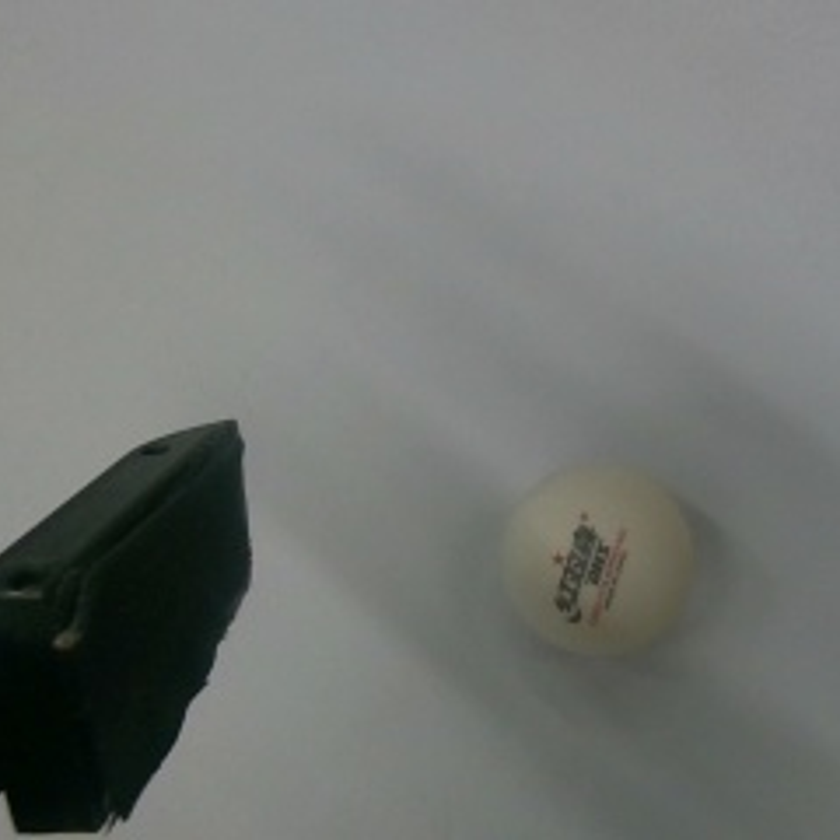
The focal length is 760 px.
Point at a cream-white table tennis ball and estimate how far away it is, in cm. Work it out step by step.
Location: (596, 544)
Edge pixels: (502, 560), (691, 560)
Apparent span = 691 − 502 = 189 px
Actual span ≈ 3.8 cm
Depth = focal length × actual span / apparent span = 760 × 3.8 / 189 = 15.3 cm
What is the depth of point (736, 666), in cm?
17.5
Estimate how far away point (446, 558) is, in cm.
18.5
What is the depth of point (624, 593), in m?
0.145
